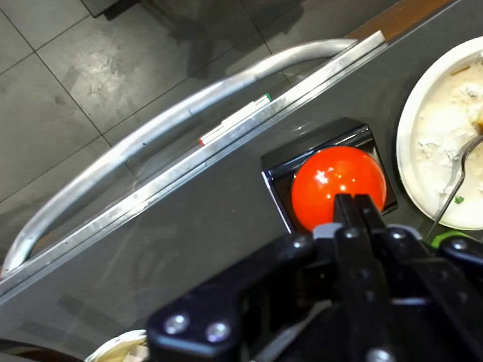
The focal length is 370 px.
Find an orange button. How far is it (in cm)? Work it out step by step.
Location: (327, 176)
Edge pixels: (291, 197), (382, 172)
Span in the image = √((382 - 291)² + (197 - 172)²) = 94 px
Real span ≈ 8.6 cm
Depth = focal length · real span / span in the image = 370 · 8.6 / 94 = 33.9 cm
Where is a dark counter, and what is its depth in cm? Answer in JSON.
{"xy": [209, 242], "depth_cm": 42.5}
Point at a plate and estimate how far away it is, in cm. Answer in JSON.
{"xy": [406, 141], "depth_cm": 40.6}
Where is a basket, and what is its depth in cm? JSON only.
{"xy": [116, 341], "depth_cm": 38.5}
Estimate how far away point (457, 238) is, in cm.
12.5
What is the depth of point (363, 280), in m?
0.094
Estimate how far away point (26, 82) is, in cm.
111.4
